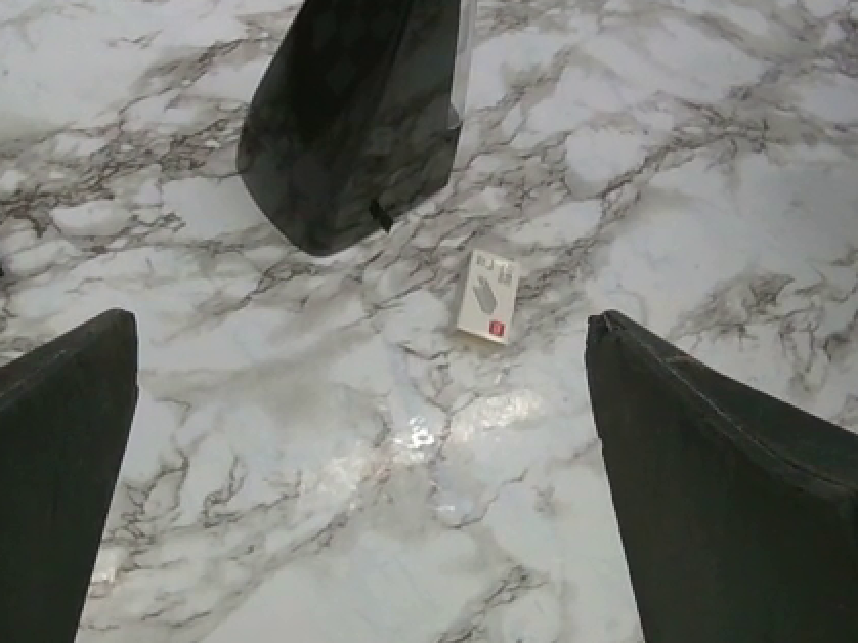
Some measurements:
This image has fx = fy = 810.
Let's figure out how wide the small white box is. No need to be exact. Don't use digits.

three centimetres

